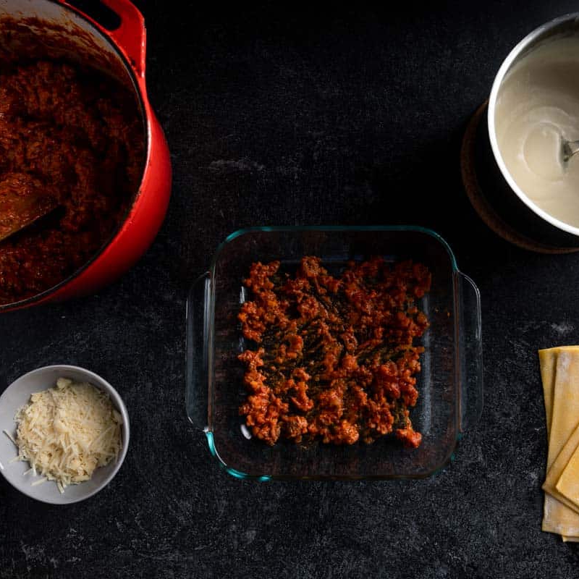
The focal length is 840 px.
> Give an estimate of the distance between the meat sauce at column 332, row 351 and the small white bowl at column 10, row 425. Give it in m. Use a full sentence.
The segment joining the meat sauce at column 332, row 351 and the small white bowl at column 10, row 425 has a length of 0.282 m.
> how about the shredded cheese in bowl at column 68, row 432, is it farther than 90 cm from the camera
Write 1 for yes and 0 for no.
0
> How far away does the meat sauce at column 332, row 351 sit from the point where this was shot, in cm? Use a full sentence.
The estimated depth of the meat sauce at column 332, row 351 from the camera is 73.9 cm.
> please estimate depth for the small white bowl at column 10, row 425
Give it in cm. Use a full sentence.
The camera is separated from the small white bowl at column 10, row 425 by 71.1 cm.
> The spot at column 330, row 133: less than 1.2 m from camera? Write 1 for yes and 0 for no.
1
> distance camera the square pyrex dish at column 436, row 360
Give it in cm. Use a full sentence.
Measured from the camera, the square pyrex dish at column 436, row 360 is 74.5 cm away.
